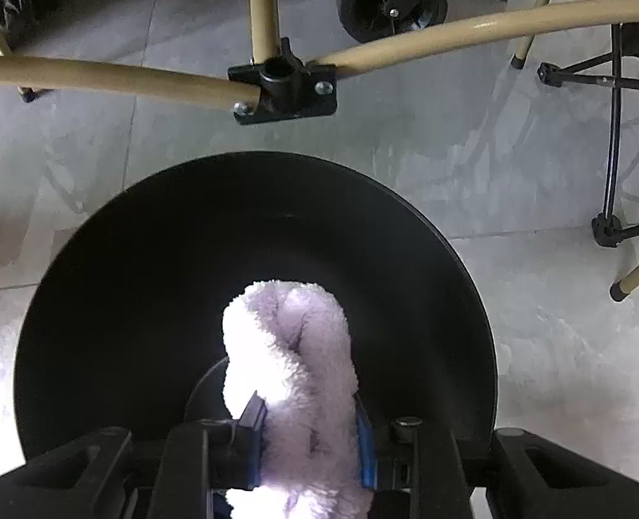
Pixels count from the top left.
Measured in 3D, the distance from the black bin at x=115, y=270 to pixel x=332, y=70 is 0.15 m.
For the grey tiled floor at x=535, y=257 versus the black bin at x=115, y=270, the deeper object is the grey tiled floor.
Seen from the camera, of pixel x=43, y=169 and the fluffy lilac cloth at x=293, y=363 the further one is pixel x=43, y=169.
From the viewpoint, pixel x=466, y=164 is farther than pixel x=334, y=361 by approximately 0.45 m.
